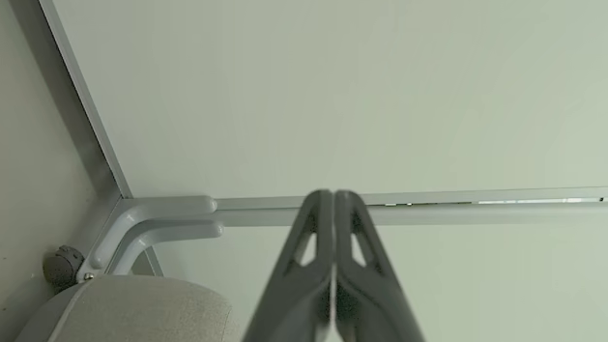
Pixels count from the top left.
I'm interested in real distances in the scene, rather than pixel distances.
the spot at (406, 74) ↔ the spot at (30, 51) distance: 595 millimeters.
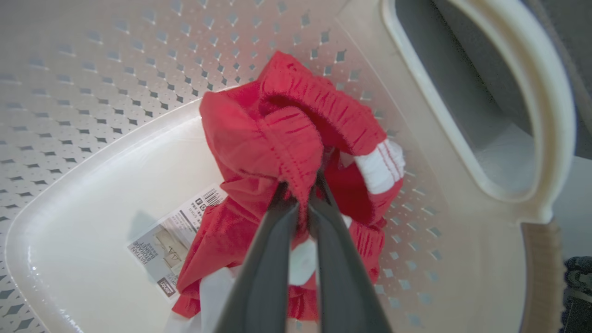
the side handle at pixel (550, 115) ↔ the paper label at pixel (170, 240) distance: 239 millimeters.
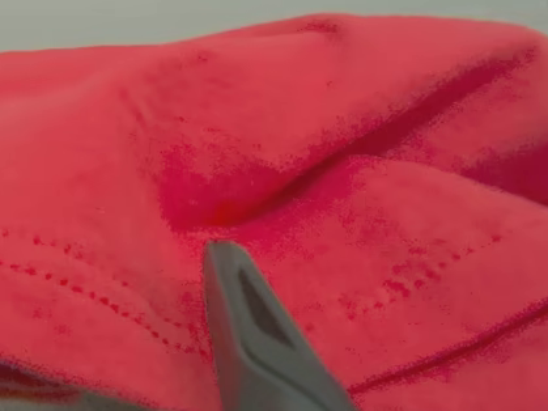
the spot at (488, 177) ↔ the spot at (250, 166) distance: 54 millimeters.
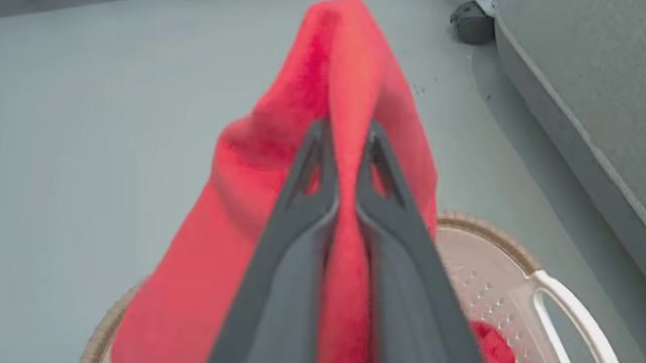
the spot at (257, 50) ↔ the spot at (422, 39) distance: 229 millimeters.
